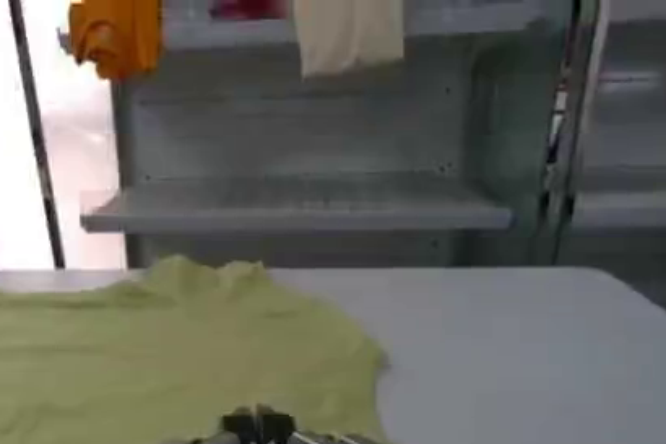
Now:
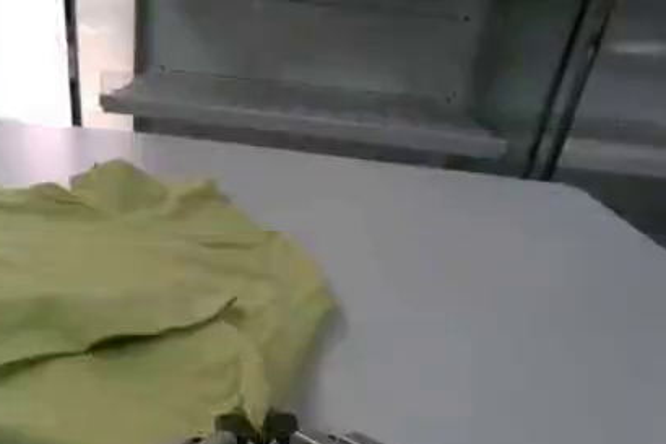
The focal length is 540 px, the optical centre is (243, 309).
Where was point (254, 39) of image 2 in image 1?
[237, 139]
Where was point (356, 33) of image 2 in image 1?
[339, 119]
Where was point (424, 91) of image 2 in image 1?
[418, 166]
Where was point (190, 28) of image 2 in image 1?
[173, 137]
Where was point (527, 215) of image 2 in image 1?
[551, 321]
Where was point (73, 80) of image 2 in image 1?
[52, 208]
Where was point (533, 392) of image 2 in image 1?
out of view
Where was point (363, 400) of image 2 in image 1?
out of view
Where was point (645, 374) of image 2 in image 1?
out of view
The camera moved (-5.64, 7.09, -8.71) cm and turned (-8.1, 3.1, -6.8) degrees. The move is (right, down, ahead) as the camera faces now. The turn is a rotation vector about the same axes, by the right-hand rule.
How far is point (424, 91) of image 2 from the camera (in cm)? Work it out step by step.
Match in image 1: (418, 166)
Lens distortion: small
With the camera's turn undone = (418, 166) rotated by (8.1, -3.1, 6.8) degrees = (414, 105)
Disparity in y = 105 - 91 = 14 px
Pixels from centre = 105 - 309 = -204 px
Depth = (focal length × move down - pixels from centre × move ahead) / disparity = (540 × 7.09 - (-204) × (-8.71)) / 14 = (3828.6 - 1776.84) / 14 = 2051.76 / 14 = 146.6 cm
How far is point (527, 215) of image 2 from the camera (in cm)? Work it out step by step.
Match in image 1: (551, 321)
Lens distortion: small
With the camera's turn undone = (551, 321) rotated by (8.1, -3.1, 6.8) degrees = (515, 279)
Disparity in y = 279 - 215 = 64 px
Pixels from centre = 279 - 309 = -30 px
Depth = (focal length × move down - pixels from centre × move ahead) / disparity = (540 × 7.09 - (-30) × (-8.71)) / 64 = (3828.6 - 261.3) / 64 = 3567.3 / 64 = 55.7 cm
